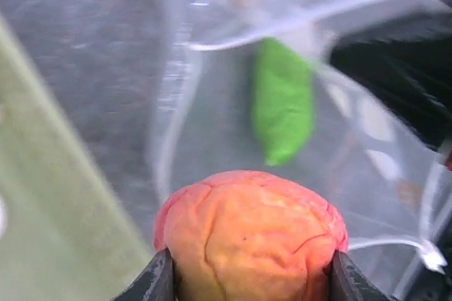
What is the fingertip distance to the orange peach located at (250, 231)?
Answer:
approximately 26 mm
